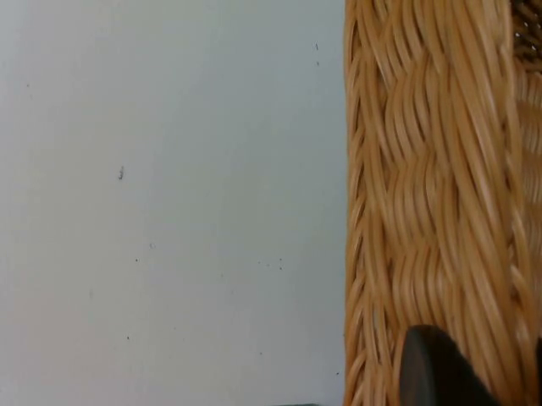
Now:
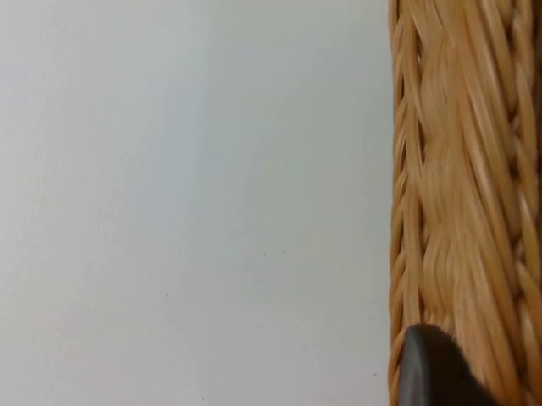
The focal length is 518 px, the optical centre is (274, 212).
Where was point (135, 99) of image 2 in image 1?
out of view
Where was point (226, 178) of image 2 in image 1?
out of view
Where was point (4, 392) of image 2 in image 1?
out of view
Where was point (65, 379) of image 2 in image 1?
out of view
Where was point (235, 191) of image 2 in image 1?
out of view
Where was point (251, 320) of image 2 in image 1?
out of view
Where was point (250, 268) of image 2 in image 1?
out of view
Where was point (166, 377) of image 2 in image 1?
out of view
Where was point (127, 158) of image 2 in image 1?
out of view
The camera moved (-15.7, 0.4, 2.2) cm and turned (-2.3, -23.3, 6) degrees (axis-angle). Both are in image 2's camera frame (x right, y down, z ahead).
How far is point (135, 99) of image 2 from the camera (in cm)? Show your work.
In image 1: out of view, so can't triangulate
Depth by eye ~ 19.7 cm
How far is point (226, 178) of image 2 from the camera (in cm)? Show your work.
In image 1: out of view, so can't triangulate
Depth by eye ~ 20.0 cm
